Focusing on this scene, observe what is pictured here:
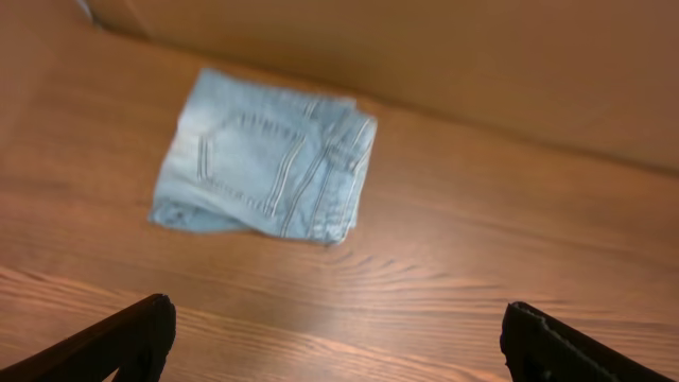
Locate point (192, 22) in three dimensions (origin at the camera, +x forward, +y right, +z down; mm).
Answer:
(493, -214, -244)

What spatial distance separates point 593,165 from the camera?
0.582 m

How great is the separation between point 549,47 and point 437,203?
0.246 m

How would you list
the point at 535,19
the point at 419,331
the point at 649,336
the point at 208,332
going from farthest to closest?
the point at 649,336 > the point at 419,331 > the point at 208,332 > the point at 535,19

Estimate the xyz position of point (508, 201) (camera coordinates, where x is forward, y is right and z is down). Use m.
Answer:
(0.543, 0.265, 0.014)

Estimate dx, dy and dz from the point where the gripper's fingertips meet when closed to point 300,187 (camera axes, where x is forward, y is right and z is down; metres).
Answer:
(0.367, -0.052, -0.040)

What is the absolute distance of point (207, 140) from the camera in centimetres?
46.8

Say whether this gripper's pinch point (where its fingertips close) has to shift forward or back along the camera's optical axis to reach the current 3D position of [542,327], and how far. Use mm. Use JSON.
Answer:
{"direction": "back", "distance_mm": 18}

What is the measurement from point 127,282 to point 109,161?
17.3 centimetres

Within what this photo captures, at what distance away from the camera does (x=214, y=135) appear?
0.474 meters

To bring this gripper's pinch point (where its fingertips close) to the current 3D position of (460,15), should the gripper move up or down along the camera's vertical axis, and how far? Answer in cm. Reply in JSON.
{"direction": "up", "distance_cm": 22.4}

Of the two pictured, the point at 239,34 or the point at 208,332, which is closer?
the point at 208,332

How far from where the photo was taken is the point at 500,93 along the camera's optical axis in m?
0.483

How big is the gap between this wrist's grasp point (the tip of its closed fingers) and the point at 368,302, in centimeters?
39.7

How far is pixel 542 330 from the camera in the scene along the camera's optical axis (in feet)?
0.253

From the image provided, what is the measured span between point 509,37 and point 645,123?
10.42 inches

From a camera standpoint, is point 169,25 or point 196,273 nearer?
point 196,273

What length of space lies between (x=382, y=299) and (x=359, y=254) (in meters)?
0.070

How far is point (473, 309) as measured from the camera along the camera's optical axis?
1.601 feet

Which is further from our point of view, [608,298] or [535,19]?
[608,298]

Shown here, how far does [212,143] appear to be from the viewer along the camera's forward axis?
18.44 inches

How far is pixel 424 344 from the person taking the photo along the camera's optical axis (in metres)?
0.466

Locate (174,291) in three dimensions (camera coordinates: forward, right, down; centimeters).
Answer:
(44.7, -21.7, 12.9)

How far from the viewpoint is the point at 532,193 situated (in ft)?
1.810

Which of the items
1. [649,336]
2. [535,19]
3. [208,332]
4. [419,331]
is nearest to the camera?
[535,19]

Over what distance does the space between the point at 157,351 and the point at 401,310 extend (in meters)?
0.427

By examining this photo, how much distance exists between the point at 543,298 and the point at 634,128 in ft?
0.912
